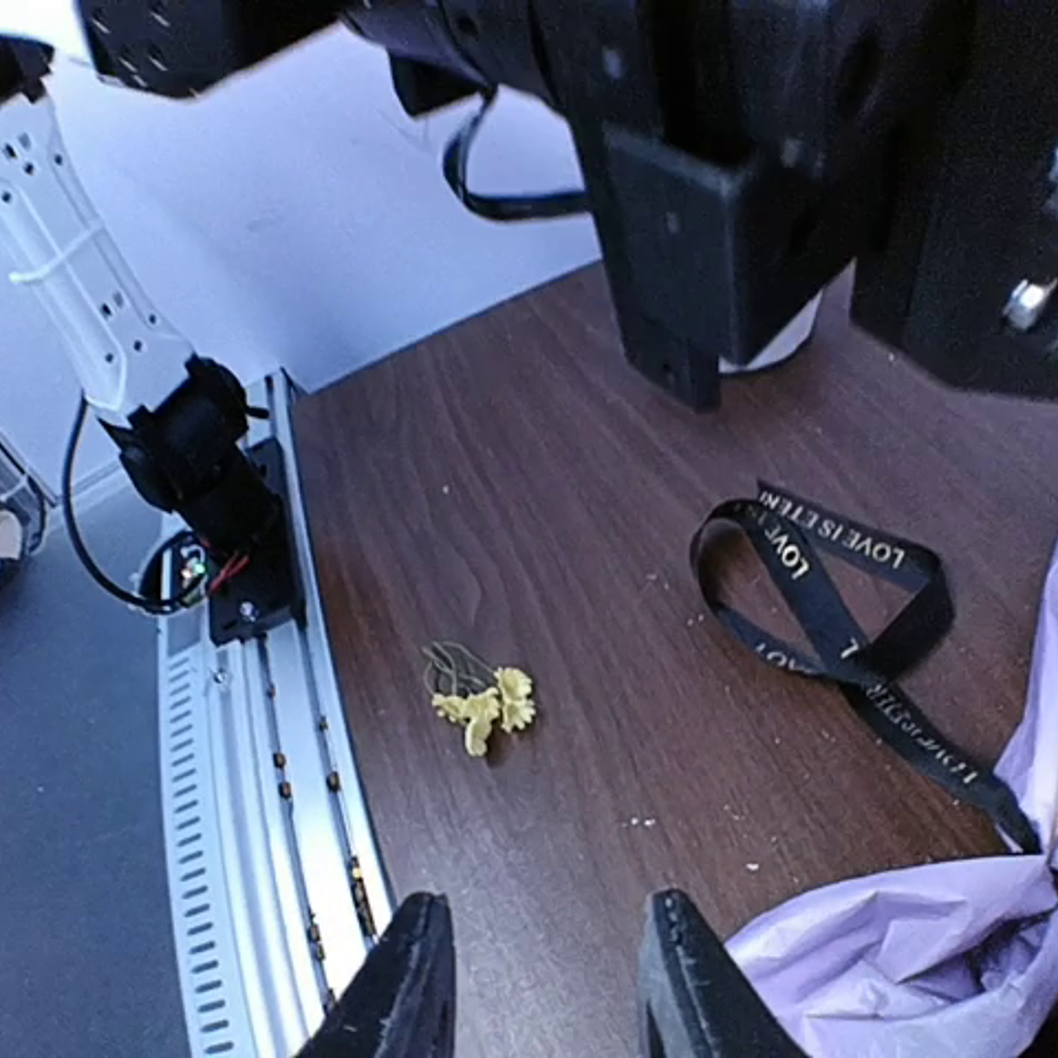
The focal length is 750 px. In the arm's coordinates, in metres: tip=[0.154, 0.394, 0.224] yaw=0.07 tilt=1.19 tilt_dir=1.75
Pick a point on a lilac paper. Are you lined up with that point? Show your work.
Lilac paper: at (946, 957)
Spot straight below the gripper: (696, 1029)
Offset right in the picture ≈ 0.090 m
Offset up in the picture ≈ 0.004 m
Picture right, in the arm's axes = (cos(yaw), sin(yaw)) = (cos(0.07), sin(0.07)) = (0.998, 0.070)
Picture up, in the arm's axes = (-sin(yaw), cos(yaw)) = (-0.070, 0.998)
Move = offset right × picture right + offset up × picture up = 0.090 × (0.998, 0.070) + 0.004 × (-0.070, 0.998) = (0.090, 0.010) m
Target = tip + move = (0.154, 0.394) + (0.090, 0.010) = (0.244, 0.404) m
Length of the move = √(0.090² + 0.010²) = 0.091 m
Lined up (within 0.02 m)? 0.091 ≥ 0.02, so no
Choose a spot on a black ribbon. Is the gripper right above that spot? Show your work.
Black ribbon: at (783, 527)
Spot straight below the gripper: (696, 1029)
Offset right in the picture ≈ 0.077 m
Offset up in the picture ≈ 0.242 m
Picture right, in the arm's axes = (cos(yaw), sin(yaw)) = (cos(0.07), sin(0.07)) = (0.998, 0.070)
Picture up, in the arm's axes = (-sin(yaw), cos(yaw)) = (-0.070, 0.998)
Move = offset right × picture right + offset up × picture up = 0.077 × (0.998, 0.070) + 0.242 × (-0.070, 0.998) = (0.060, 0.247) m
Target = tip + move = (0.154, 0.394) + (0.060, 0.247) = (0.214, 0.641) m
Length of the move = √(0.060² + 0.247²) = 0.254 m
Lined up (within 0.02 m)? 0.254 ≥ 0.02, so no
